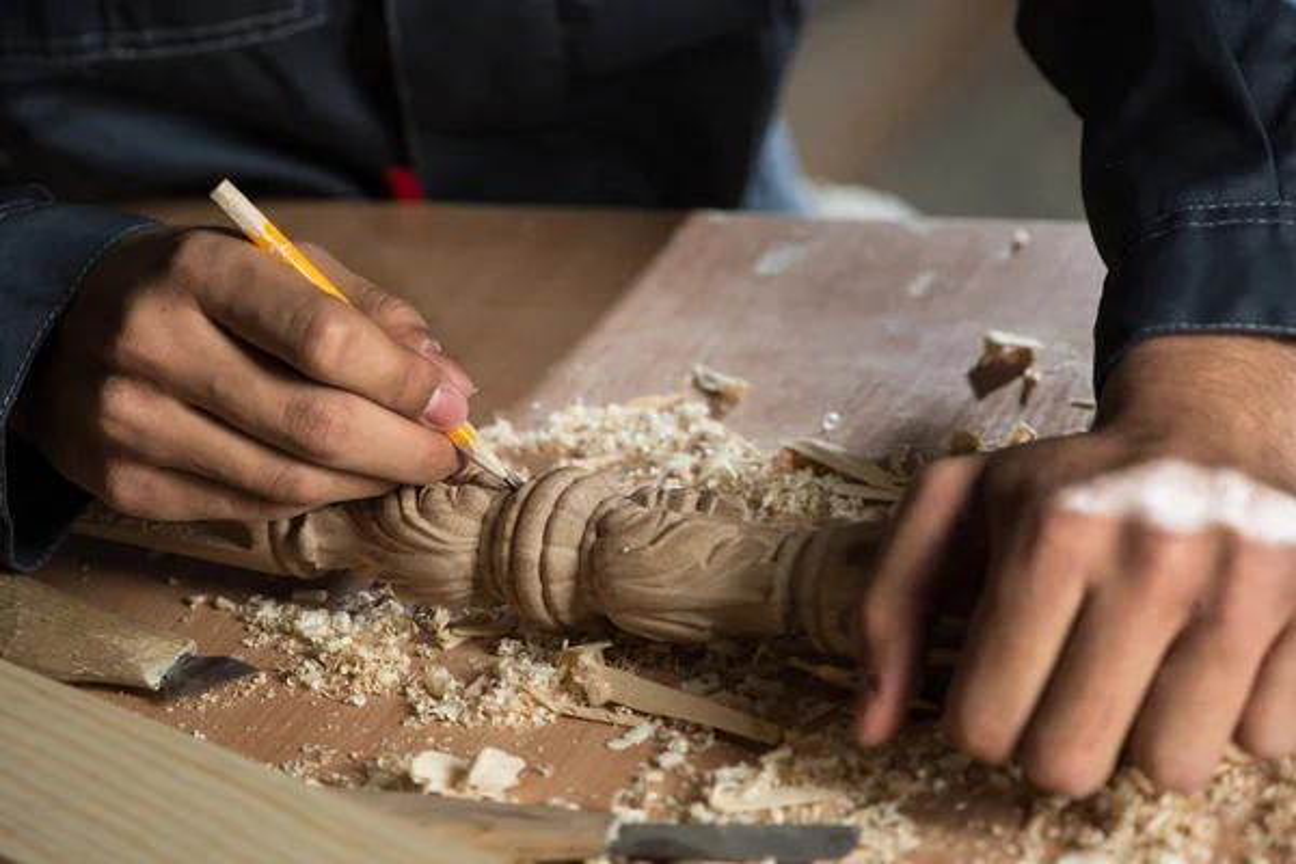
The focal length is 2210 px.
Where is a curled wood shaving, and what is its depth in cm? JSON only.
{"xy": [659, 698], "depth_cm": 63.0}
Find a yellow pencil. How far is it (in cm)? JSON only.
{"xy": [322, 284], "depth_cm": 65.6}
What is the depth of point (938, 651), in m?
0.594
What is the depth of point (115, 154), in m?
0.901
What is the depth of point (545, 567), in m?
0.639
